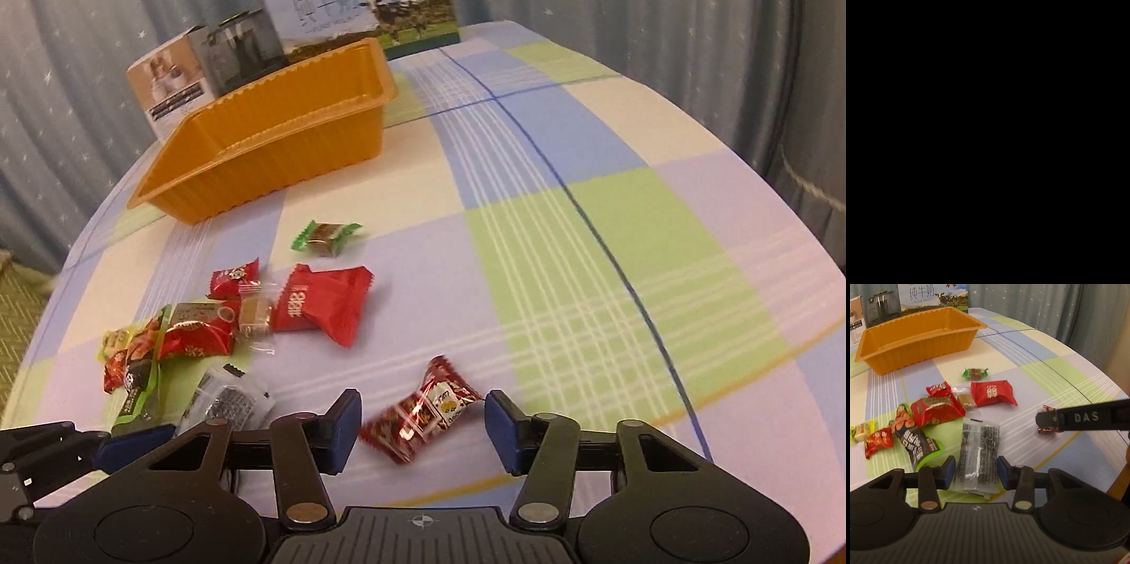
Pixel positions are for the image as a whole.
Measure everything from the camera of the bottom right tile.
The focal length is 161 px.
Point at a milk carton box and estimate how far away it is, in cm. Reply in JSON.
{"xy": [937, 297], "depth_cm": 46.0}
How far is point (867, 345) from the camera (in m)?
0.278
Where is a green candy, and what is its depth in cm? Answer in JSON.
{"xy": [975, 373], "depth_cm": 25.7}
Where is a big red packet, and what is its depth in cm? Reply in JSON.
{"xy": [993, 392], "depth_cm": 21.4}
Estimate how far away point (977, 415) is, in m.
0.217
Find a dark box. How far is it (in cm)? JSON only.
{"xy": [881, 307], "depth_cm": 37.8}
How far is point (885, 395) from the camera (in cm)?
24.4
